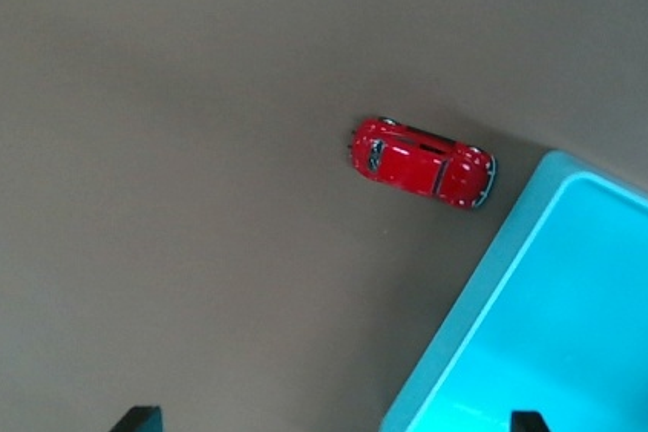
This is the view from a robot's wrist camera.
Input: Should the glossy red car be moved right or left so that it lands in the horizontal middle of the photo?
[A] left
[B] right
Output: A
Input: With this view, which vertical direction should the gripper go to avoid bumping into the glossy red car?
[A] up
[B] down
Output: B
